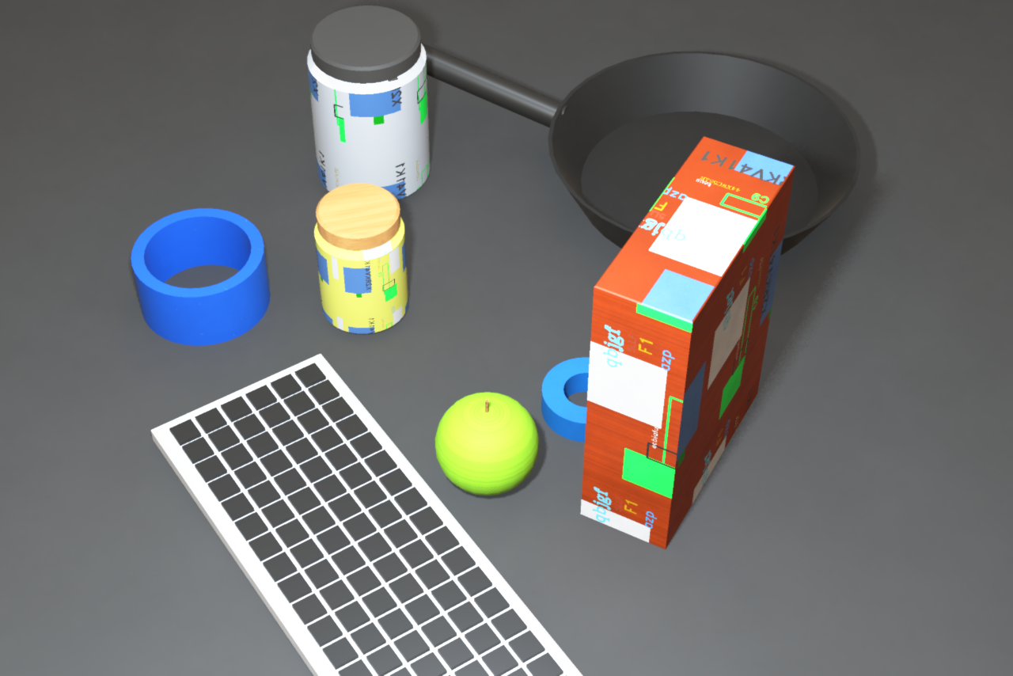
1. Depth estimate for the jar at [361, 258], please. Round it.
Around 1.1 meters
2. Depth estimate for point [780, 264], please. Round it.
Around 1.3 meters
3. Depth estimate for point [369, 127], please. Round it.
Around 1.2 meters
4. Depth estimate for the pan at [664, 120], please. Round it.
Around 1.4 meters
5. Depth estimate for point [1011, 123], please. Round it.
Around 1.4 meters
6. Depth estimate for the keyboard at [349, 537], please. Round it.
Around 1.1 meters
